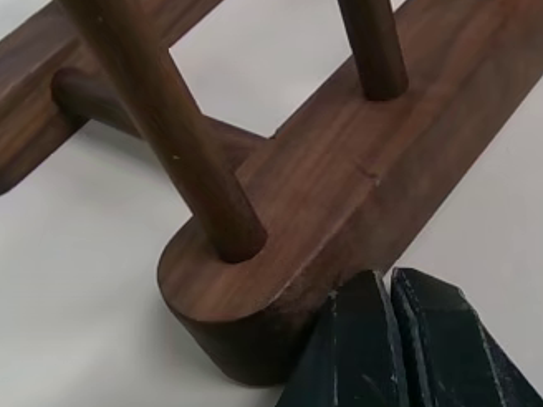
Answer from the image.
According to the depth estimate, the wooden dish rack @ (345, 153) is 11 centimeters from the camera.
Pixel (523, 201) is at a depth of 11 centimeters.
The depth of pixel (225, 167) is 9 centimeters.
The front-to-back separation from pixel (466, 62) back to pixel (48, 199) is 5 centimeters.
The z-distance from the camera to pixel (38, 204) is 15 centimeters.
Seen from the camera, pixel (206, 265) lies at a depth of 10 centimeters.
